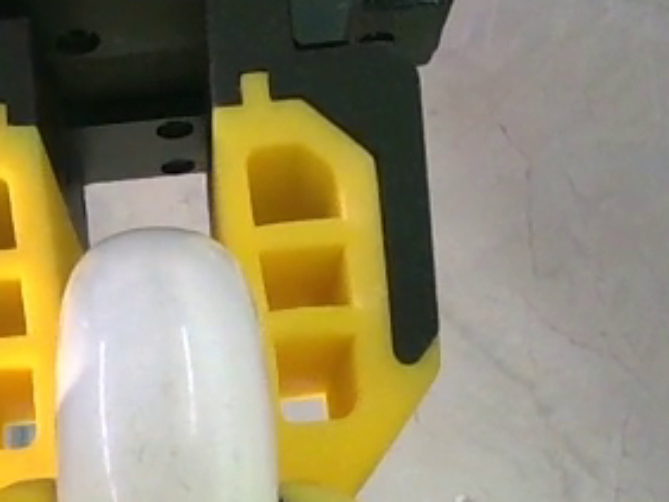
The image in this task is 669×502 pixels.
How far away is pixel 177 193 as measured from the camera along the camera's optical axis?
18.62 inches

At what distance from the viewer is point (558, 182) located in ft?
1.47

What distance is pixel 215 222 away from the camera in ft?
0.38

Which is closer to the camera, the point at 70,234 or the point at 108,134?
the point at 70,234

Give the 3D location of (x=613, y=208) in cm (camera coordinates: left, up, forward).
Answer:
(-11.8, 2.0, 43.6)

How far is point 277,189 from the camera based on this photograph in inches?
4.64

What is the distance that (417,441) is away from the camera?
0.39m

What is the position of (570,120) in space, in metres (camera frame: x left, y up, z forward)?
(-0.108, 0.062, 0.465)

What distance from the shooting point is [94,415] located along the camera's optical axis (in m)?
0.08

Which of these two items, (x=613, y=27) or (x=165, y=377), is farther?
(x=613, y=27)

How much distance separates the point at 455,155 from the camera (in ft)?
1.52

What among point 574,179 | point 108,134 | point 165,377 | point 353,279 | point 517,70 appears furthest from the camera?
point 517,70

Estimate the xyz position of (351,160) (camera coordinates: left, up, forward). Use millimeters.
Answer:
(-2, 11, 113)

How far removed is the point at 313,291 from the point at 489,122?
36.7 centimetres

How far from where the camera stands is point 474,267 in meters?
0.43

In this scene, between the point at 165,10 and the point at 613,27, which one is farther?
the point at 613,27

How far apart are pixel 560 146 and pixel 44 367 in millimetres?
380

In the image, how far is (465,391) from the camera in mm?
399

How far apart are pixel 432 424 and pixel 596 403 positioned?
62 millimetres

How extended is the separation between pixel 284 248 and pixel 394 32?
2.11 inches

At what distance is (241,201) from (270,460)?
0.04 metres

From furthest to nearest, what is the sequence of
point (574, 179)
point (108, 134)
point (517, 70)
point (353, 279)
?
point (517, 70) > point (574, 179) > point (108, 134) > point (353, 279)

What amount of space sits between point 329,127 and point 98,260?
0.131 ft
